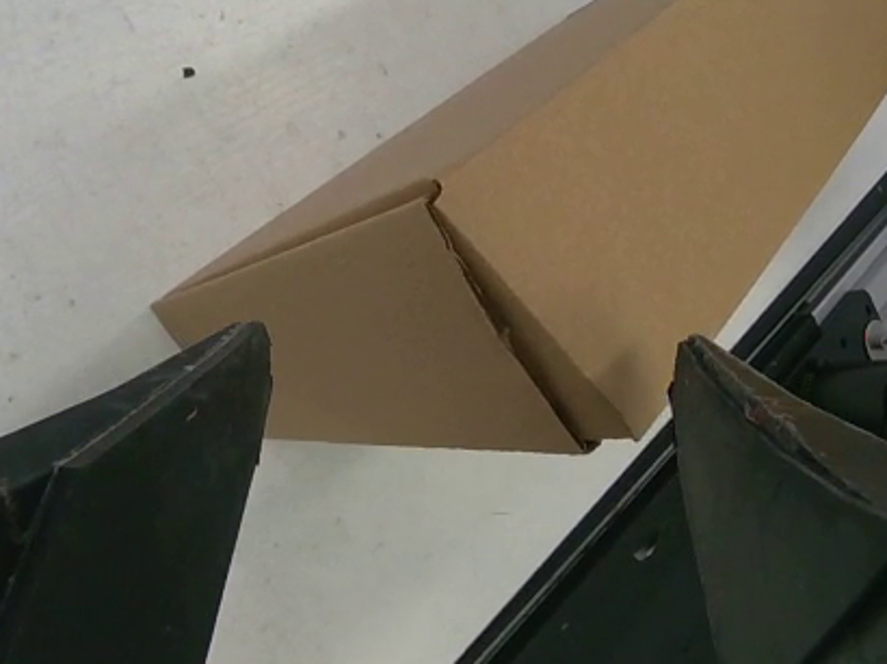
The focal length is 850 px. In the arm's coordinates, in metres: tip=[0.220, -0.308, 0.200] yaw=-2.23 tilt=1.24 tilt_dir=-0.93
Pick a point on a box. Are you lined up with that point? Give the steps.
Box: pixel (492, 284)
Spot straight below the gripper: (161, 409)
Gap right in the image ≈ 0.002 m
Gap up in the image ≈ 0.012 m
Image right, in the arm's axes = (cos(yaw), sin(yaw)) = (cos(-2.23), sin(-2.23)) = (-0.612, -0.790)
Image up, in the arm's axes = (-sin(yaw), cos(yaw)) = (0.790, -0.612)
Move = gap right * image right + gap up * image up = 0.002 * (-0.612, -0.790) + 0.012 * (0.790, -0.612) = (0.008, -0.009) m
Goal = tip + move = (0.220, -0.308) + (0.008, -0.009) = (0.228, -0.317) m
Distance to move = sqrt(0.008^2 + (-0.009)^2) = 0.012 m
Lined up (within 0.02 m)? 0.012 < 0.02, so yes
